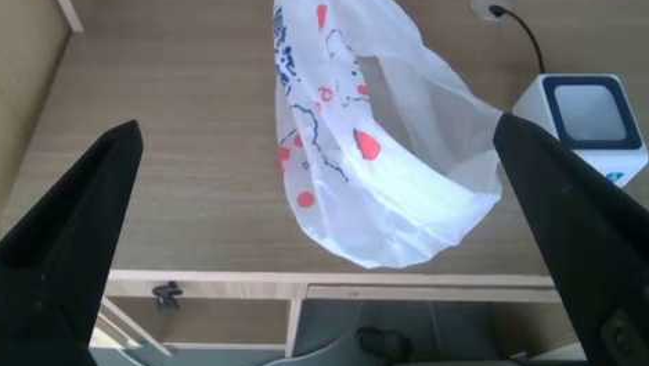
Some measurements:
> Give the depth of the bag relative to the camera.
Approximately 370 mm.
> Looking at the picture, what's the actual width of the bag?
Approximately 290 mm.
